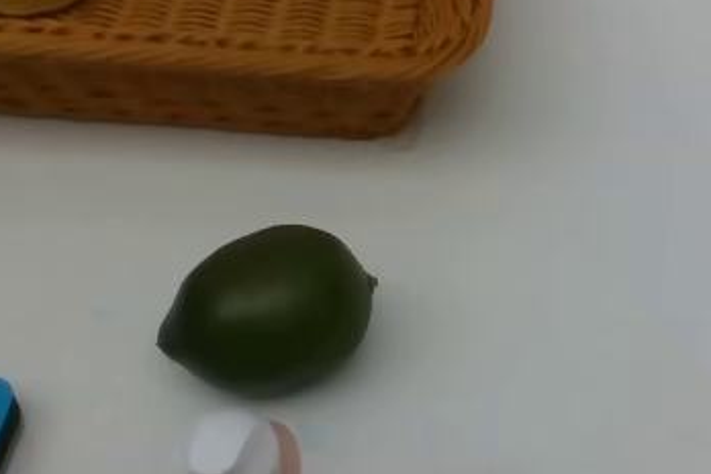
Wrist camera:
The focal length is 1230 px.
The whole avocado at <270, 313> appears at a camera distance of 17 in.
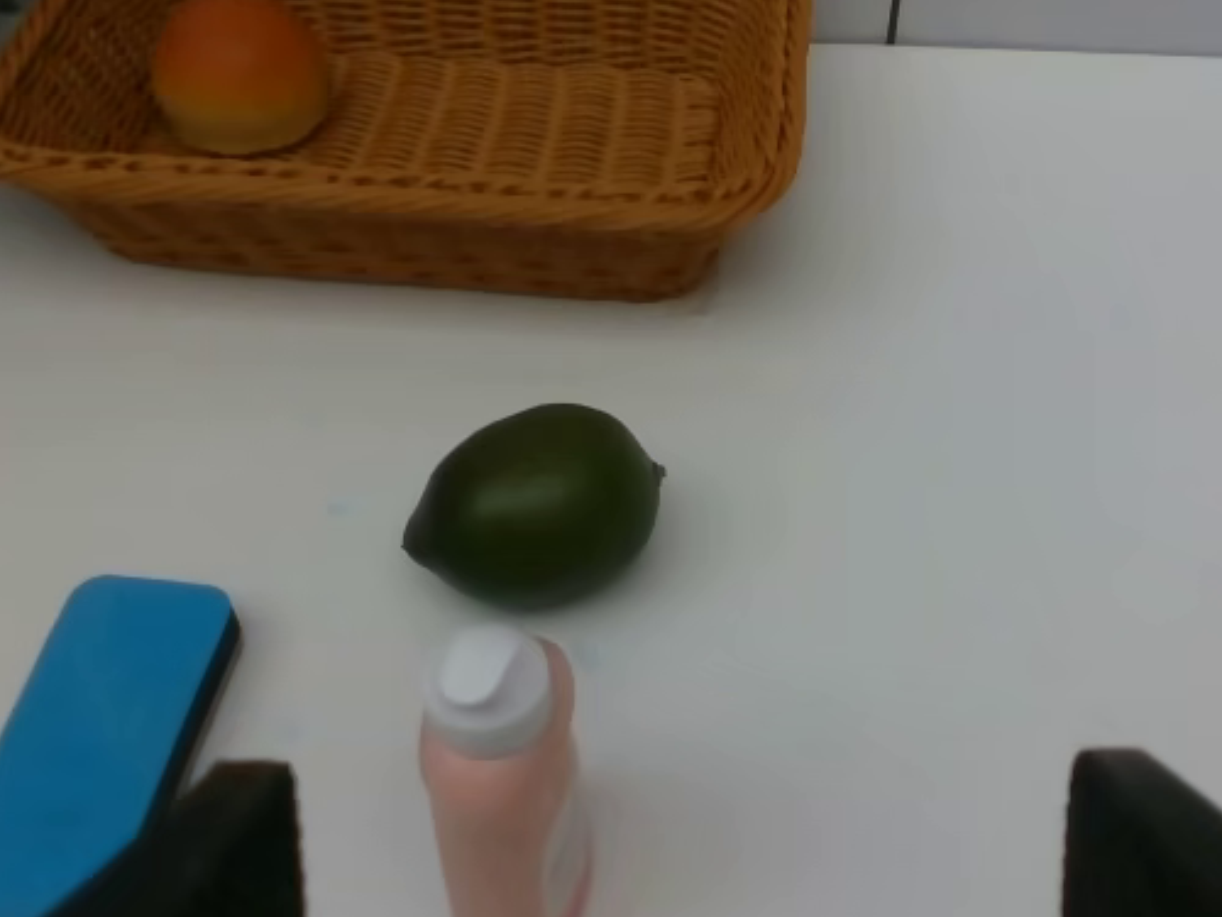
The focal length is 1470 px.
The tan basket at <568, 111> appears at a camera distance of 24 in.
